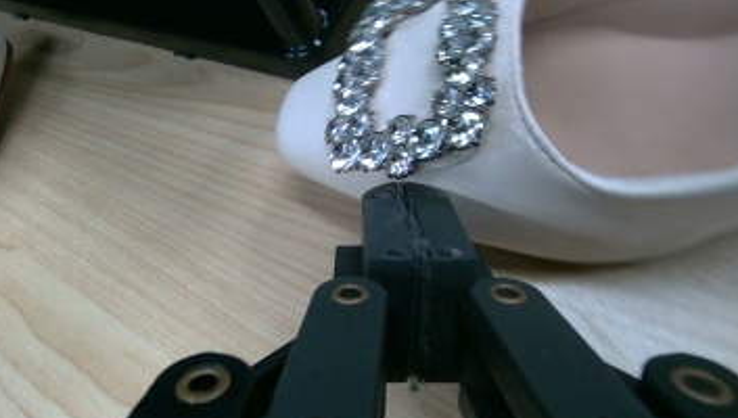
Operator: camera to the spot at x=400, y=291 distance pls
(in cm) Just the number.
Robot: 7.8
Operator: What distance separates the spot at x=400, y=291 from the spot at x=598, y=341? (in cm) Just the number.
Robot: 6.1
Operator: The spot at x=187, y=47 from the spot at x=24, y=247, distance? (in cm) Just the number.
Robot: 10.2
Operator: I'm trying to figure out if the spot at x=226, y=414 or the spot at x=607, y=103 is closer to the camera. Which?
Robot: spot at x=226, y=414
Operator: In the actual world, the spot at x=226, y=414 is how far from the spot at x=607, y=36? (in cm) Just the number.
Robot: 14.4
